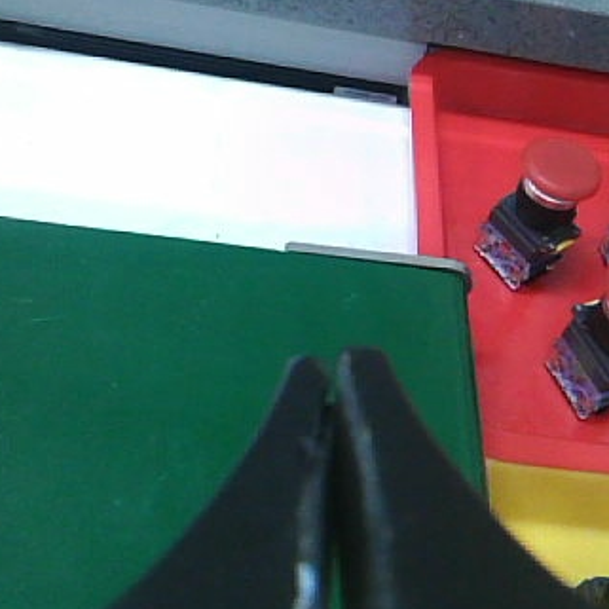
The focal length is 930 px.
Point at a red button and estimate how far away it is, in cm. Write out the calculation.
Pixel: (556, 166)
Edges: (534, 140), (589, 195)
Apparent size = √((589 - 534)² + (195 - 140)²) = 78 px
Actual size ≈ 3.6 cm
Distance from the camera = focal length · actual size / apparent size = 930 · 3.6 / 78 = 42.9 cm
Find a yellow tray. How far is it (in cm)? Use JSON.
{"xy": [573, 516], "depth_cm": 39.1}
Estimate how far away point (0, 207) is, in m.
0.450
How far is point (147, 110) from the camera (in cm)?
51.2
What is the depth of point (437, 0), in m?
0.489
